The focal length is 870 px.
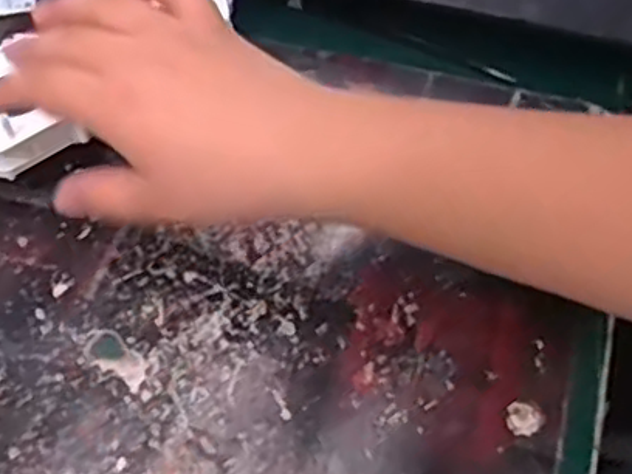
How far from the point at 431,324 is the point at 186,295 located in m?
0.105

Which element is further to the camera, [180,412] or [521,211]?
[180,412]

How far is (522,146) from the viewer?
318 millimetres

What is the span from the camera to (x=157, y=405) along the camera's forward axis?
1.168ft

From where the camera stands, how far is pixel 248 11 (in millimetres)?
468

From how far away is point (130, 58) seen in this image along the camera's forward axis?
0.321m

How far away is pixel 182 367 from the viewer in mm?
362

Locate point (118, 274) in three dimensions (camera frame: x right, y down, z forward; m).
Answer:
(-0.086, 0.016, 0.384)

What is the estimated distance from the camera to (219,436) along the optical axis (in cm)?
35.0

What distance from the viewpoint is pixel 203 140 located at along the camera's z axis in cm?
30.9

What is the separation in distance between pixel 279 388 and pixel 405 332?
57mm

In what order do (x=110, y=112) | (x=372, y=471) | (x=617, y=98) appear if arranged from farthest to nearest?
(x=617, y=98), (x=372, y=471), (x=110, y=112)

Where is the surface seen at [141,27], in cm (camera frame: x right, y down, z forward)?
(-6.7, -8.1, 33.1)

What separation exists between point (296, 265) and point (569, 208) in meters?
0.123

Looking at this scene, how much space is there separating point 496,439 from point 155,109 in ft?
0.596

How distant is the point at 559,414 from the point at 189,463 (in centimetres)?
14.5

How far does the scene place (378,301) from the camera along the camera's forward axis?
0.375 m

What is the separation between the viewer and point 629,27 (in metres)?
0.402

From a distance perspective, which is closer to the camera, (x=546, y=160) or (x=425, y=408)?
(x=546, y=160)

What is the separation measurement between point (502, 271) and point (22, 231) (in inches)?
8.43

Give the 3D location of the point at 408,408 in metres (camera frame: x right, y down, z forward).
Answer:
(0.037, 0.067, 0.353)

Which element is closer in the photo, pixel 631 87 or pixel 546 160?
pixel 546 160

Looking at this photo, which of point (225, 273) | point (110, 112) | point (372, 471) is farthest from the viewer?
point (225, 273)
